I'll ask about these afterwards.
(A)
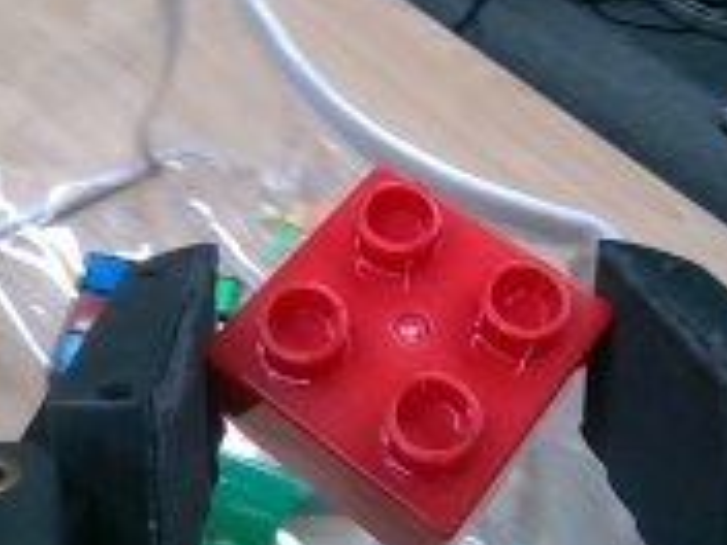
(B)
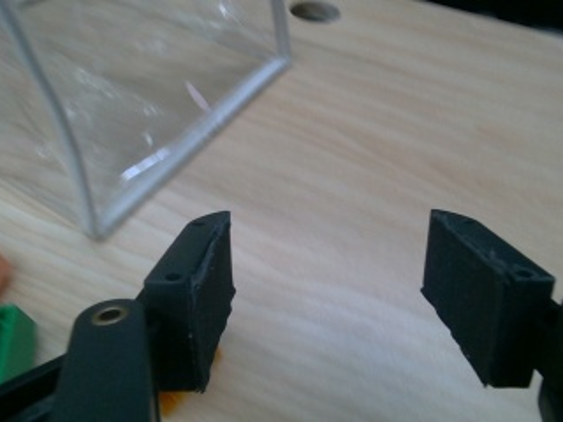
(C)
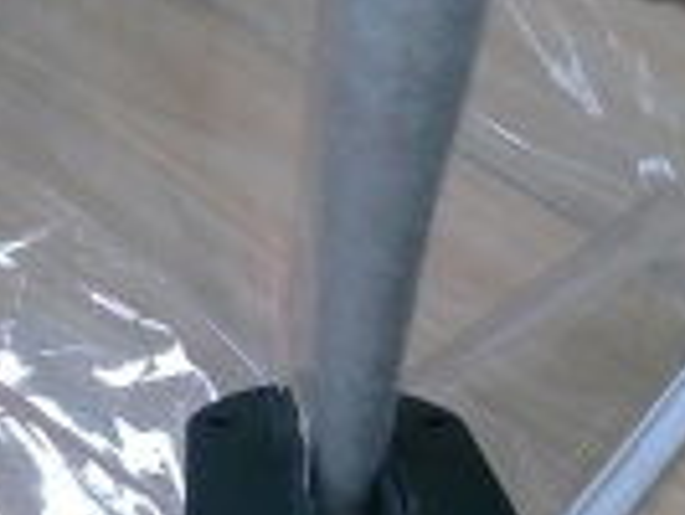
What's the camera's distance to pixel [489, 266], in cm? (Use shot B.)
About 7.1 centimeters.

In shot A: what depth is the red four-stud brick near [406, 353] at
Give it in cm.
About 9.0 centimeters.

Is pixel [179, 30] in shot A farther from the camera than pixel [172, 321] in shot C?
Yep.

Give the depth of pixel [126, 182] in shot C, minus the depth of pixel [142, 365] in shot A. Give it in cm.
21.3 centimeters.

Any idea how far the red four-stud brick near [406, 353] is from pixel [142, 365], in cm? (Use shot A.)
About 2.8 centimeters.

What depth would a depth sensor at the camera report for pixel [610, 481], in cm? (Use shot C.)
About 23.7 centimeters.

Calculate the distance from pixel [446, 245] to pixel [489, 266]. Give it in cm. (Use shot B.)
About 1.7 centimeters.

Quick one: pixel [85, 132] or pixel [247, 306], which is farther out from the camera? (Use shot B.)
Pixel [85, 132].

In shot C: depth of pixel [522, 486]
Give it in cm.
About 23.3 centimeters.

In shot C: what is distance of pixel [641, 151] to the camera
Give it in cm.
About 32.5 centimeters.

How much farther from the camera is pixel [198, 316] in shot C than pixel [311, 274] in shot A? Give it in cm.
16.2 centimeters.

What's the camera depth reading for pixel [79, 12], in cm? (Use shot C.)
About 34.1 centimeters.

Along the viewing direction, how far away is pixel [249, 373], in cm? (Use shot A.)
About 8.7 centimeters.

